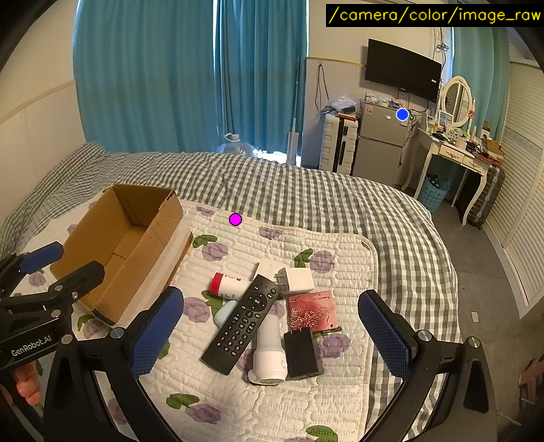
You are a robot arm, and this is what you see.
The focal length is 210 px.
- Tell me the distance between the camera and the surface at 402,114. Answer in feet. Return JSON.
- {"value_ft": 4.0}
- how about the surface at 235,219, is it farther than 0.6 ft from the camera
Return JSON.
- {"value": true}
